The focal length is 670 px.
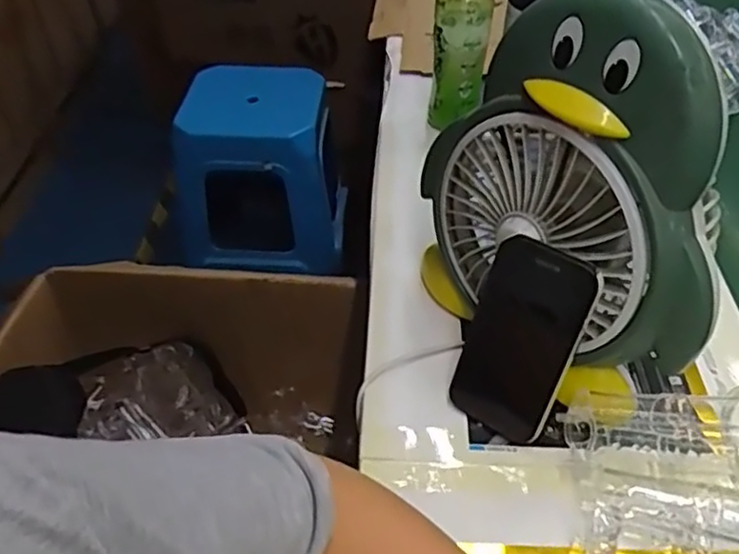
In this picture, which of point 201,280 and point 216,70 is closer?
point 201,280

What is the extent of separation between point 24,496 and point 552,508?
0.362m

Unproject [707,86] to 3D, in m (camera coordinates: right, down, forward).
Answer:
(0.196, -0.111, 0.389)

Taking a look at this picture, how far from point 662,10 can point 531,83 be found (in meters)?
0.089

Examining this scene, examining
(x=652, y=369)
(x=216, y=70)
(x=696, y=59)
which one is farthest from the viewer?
(x=216, y=70)

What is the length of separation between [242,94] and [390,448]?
1.134 m

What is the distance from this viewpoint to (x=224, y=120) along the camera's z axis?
55.88 inches

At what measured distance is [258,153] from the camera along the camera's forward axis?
1386 millimetres

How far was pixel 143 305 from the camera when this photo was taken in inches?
33.91

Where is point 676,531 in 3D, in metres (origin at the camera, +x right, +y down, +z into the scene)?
(0.203, 0.169, 0.444)

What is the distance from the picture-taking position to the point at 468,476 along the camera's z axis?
500 millimetres

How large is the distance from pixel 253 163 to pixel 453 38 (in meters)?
0.721

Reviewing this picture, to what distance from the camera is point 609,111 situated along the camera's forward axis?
0.439 meters

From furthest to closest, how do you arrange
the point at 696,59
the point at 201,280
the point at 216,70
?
the point at 216,70
the point at 201,280
the point at 696,59

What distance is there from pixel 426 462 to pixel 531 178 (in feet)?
0.738

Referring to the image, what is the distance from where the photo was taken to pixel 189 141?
1411 mm

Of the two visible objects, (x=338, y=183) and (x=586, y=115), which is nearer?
(x=586, y=115)

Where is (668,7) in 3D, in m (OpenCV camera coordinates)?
(0.178, -0.161, 0.399)

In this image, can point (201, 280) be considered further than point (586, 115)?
Yes

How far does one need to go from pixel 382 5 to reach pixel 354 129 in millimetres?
571

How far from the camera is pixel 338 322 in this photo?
2.847 feet

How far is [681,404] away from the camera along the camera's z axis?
48.8 cm

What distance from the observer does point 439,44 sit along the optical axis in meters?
0.760
